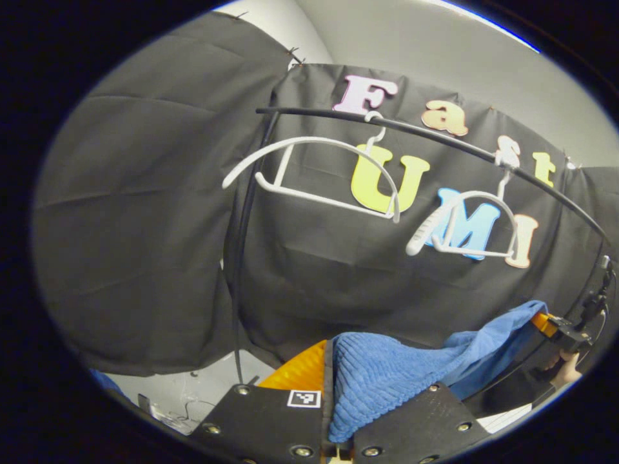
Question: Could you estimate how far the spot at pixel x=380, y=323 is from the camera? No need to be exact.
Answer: Maybe 36 in.

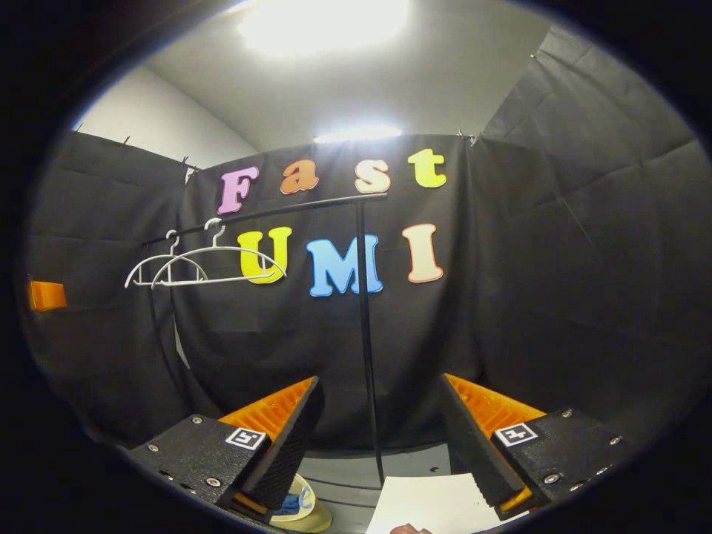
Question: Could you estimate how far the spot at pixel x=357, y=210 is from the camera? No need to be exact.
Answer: Maybe 19 in.

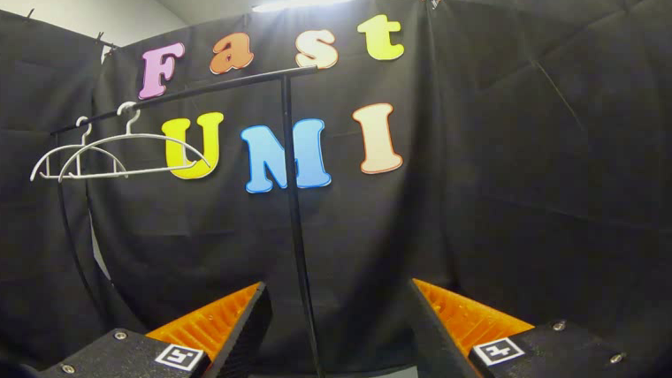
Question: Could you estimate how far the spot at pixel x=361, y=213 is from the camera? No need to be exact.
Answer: Maybe 42 in.

